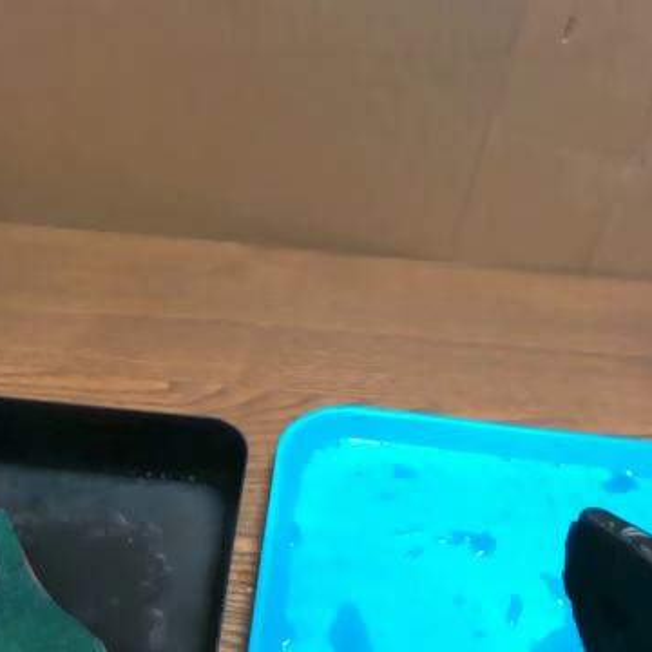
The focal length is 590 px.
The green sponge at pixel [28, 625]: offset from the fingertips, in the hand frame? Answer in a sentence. It needs 0.093 meters to the left, 0.122 meters down and 0.074 meters forward.
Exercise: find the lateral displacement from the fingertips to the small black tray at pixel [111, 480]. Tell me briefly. 0.091 meters to the left, roughly.
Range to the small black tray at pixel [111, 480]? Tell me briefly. Roughly 0.316 meters.
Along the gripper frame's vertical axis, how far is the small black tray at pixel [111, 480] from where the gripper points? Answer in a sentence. For the arm to point straight at the small black tray at pixel [111, 480], its up/down shift in the gripper frame is 0.141 meters down.
